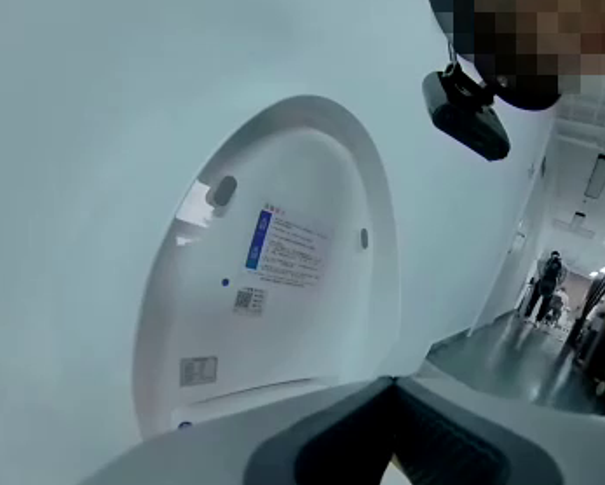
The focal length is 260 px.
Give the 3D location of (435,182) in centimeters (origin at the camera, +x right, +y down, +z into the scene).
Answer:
(38.5, -18.5, 70.4)

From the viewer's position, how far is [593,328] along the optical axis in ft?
5.555

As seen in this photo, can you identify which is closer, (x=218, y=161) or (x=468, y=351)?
(x=218, y=161)

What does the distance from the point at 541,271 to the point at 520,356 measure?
2.749 metres

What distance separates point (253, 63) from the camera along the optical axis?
1.081 ft

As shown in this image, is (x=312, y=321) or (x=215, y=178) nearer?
(x=215, y=178)

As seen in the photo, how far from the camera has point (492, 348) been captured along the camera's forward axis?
182.7 centimetres

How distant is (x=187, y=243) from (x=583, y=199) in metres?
4.714

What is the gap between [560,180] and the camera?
2.469 m

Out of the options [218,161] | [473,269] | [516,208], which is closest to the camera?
[218,161]

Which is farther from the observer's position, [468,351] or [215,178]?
[468,351]

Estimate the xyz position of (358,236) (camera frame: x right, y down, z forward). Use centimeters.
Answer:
(10.0, -1.1, 47.6)

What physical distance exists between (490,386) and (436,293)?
958 millimetres

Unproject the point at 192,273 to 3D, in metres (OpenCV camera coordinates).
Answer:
(-0.129, 0.035, 0.315)

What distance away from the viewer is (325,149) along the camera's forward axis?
40.9cm

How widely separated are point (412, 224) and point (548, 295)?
15.206 feet

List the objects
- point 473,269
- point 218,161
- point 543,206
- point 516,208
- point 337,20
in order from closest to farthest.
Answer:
point 218,161 < point 337,20 < point 473,269 < point 516,208 < point 543,206

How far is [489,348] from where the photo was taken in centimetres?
180.2

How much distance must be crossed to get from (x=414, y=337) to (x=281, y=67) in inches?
42.67

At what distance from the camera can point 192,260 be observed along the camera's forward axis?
312 millimetres

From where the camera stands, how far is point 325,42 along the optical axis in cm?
36.9

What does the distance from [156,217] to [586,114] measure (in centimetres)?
312.1

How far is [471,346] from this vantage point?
69.04 inches
